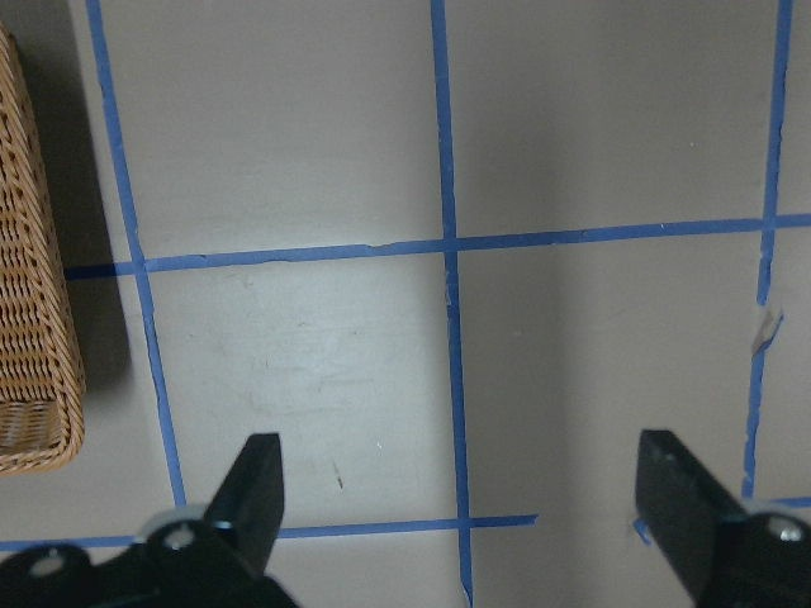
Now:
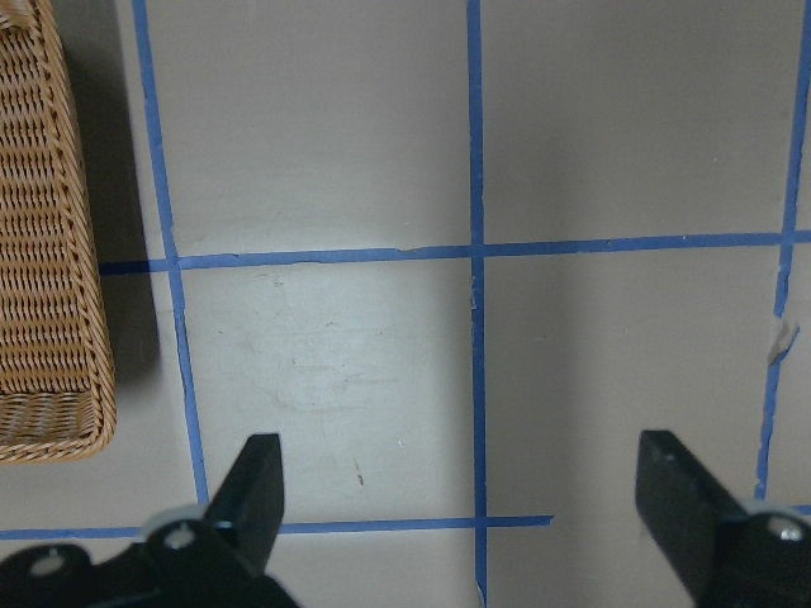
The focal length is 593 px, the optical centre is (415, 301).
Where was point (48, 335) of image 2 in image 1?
[9, 343]
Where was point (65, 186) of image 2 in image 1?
[19, 191]
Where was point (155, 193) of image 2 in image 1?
[117, 194]
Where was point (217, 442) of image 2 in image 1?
[193, 448]
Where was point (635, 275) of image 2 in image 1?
[614, 266]
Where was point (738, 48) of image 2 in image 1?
[712, 29]
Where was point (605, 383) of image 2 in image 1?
[586, 377]
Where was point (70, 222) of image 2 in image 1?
[26, 227]
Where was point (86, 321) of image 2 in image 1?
[48, 328]
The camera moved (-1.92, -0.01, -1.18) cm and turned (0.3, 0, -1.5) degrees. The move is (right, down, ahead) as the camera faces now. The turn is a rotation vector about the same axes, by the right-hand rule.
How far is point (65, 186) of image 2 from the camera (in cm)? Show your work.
In image 1: (19, 191)
Lens distortion: small
Corrected for the turn = (19, 191) rotated by (-0.3, 0, 1.5) degrees = (22, 184)
Parallax in x = 22 - 65 = -43 px
Pixels from centre = 22 - 415 = -393 px
Depth = (focal length × move right - pixels from centre × move ahead) / parallax = (593 × (-1.92) - (-393) × (-1.18)) / (-43) = (-1138.56 - 463.74) / (-43) = -1602.3 / (-43) = 37.3 cm
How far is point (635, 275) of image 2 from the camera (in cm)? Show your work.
In image 1: (614, 266)
Lens distortion: small
Corrected for the turn = (614, 266) rotated by (-0.3, 0, 1.5) degrees = (615, 274)
Parallax in x = 615 - 635 = -20 px
Pixels from centre = 615 - 415 = 200 px
Depth = (focal length × move right - pixels from centre × move ahead) / parallax = (593 × (-1.92) - 200 × (-1.18)) / (-20) = (-1138.56 - (-236)) / (-20) = -902.56 / (-20) = 45.1 cm
